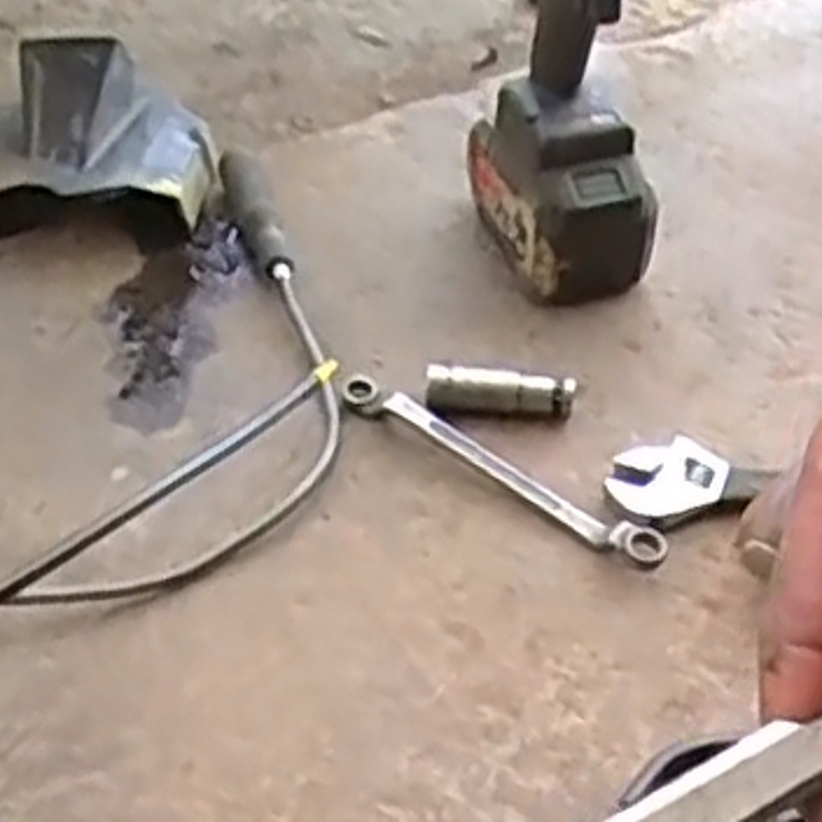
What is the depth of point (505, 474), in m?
0.673
